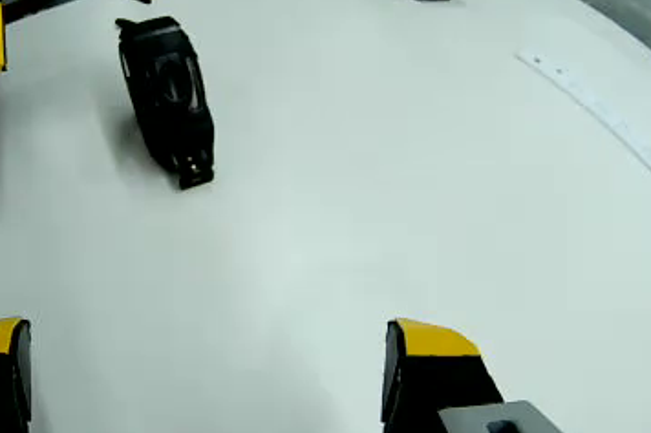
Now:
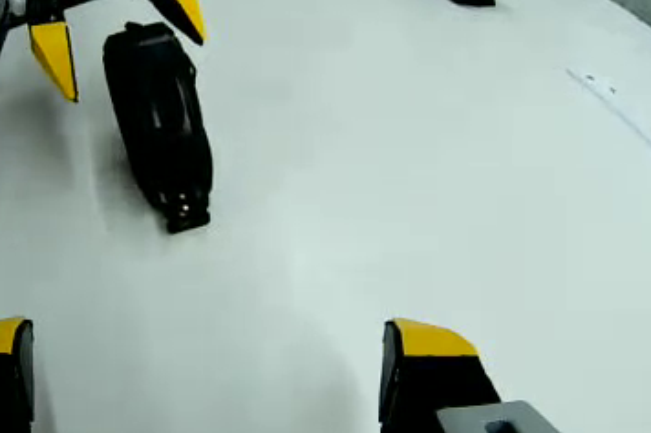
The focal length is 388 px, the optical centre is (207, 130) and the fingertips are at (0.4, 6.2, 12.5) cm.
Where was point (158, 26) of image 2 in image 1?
[163, 19]
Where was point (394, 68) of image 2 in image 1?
[360, 56]
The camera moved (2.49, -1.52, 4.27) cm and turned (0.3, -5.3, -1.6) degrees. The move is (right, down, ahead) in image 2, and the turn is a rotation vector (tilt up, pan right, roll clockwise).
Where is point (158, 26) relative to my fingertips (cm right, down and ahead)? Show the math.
Match in image 1: (163, 19)
Lens distortion: small
Without the rotation = (163, 19) rotated by (-0.3, 5.3, 1.6) degrees = (202, 21)
Disparity in x = 202 - 158 = 44 px
Pixels from centre = 202 - 207 = -5 px
Depth = (focal length × move right - pixels from centre × move ahead) / disparity = (388 × 2.49 - (-5) × 4.27) / 44 = (966.12 - (-21.35)) / 44 = 987.47 / 44 = 22.4 cm
Right of the camera ≈ -2.9 cm
Down from the camera ≈ -6.2 cm
Offset = (right, down, depth) - fingertips = (-2.9, -6.2, 22.4) - (0.4, 6.2, 12.5) = (-3.3, -12.4, 9.9) cm
Would the fingertips close on that exact spot? no
